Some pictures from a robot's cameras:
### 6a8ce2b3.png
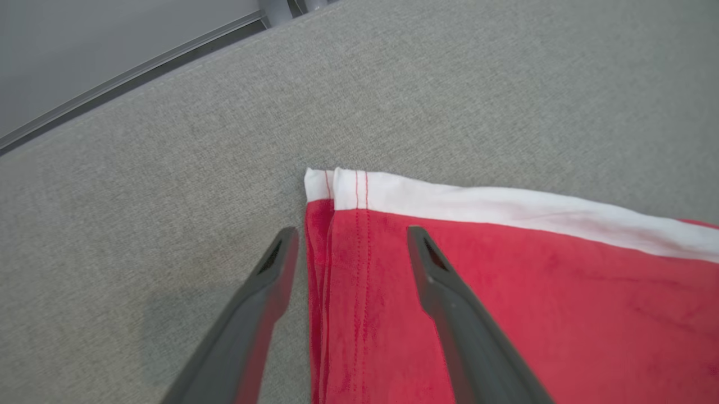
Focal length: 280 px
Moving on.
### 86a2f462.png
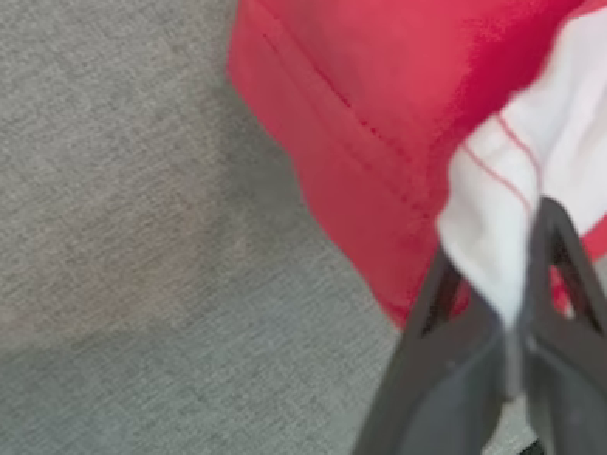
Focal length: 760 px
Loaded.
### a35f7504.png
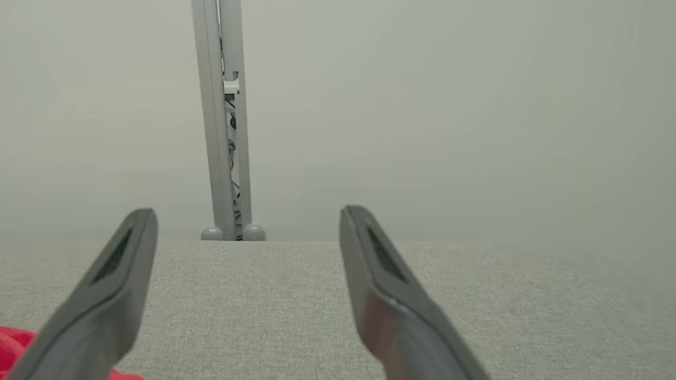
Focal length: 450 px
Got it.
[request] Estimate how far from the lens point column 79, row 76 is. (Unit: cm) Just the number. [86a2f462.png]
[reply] 20.0
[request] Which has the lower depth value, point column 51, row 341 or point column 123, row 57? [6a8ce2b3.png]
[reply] point column 51, row 341
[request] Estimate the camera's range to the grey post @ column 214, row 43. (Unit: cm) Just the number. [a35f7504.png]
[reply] 64.1
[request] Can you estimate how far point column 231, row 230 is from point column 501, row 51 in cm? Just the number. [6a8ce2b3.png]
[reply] 24.0
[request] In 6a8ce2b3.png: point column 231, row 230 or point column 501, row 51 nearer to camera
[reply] point column 231, row 230
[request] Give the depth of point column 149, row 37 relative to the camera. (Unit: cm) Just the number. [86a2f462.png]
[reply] 20.0
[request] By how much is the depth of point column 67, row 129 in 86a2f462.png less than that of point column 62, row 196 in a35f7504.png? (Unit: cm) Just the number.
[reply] 49.8
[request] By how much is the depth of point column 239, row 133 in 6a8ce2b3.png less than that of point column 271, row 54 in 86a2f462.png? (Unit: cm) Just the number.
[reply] 3.0
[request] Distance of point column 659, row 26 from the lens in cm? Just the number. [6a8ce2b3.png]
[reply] 23.8
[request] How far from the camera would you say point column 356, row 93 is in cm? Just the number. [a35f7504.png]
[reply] 69.7
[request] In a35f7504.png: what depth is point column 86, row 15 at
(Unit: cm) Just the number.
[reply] 59.3
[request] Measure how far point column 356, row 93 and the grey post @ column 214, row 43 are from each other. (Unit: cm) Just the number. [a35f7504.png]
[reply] 22.9
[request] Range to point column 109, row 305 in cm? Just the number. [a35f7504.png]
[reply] 7.4
